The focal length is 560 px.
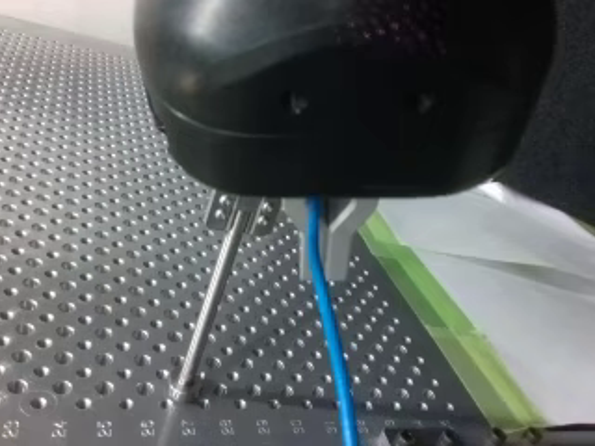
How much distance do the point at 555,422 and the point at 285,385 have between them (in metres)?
0.19

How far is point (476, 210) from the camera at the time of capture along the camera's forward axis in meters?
0.73

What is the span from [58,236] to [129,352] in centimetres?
11.4

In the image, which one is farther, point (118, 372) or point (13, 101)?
point (13, 101)

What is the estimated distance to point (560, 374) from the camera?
0.44m

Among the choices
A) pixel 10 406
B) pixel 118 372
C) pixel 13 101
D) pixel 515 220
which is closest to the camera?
pixel 10 406

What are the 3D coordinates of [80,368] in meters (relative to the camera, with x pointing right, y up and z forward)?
(-0.111, -0.075, 0.285)

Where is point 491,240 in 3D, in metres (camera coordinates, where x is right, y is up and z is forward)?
(0.218, -0.020, 0.642)

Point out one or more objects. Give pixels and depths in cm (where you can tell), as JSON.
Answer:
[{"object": "blue cable", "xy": [330, 342]}, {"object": "thin upright post", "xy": [207, 311], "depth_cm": 27.0}]

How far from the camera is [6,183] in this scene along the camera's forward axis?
0.41 metres

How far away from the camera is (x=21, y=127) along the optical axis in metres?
0.49

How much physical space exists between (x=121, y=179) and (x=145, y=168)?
0.04 m

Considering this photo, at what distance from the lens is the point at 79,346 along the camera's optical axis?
301mm

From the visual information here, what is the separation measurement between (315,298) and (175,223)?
0.12 m

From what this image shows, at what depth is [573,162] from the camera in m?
0.81

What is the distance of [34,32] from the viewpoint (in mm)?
724

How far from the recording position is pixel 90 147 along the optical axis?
502mm

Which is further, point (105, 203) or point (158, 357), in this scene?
point (105, 203)
